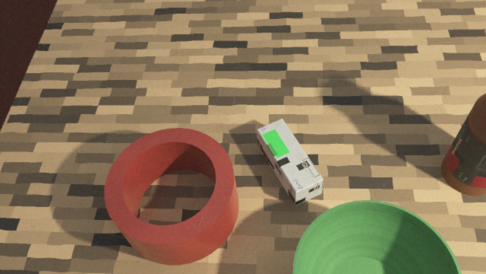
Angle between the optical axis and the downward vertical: 35 deg
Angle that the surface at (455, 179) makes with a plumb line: 1 deg
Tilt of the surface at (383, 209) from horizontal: 80 deg
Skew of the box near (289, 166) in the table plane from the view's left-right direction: 64 deg
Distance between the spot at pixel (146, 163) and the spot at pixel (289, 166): 0.125 m
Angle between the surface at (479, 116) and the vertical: 22 deg
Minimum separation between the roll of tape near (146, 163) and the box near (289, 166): 0.038 m
